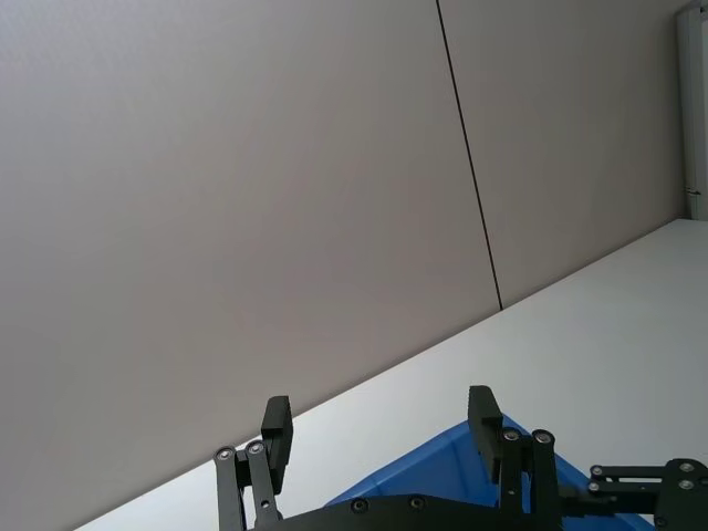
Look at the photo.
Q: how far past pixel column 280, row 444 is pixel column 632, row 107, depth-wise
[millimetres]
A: Approx. 541 mm
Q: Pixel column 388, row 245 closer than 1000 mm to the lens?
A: Yep
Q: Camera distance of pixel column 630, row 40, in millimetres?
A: Approx. 678 mm
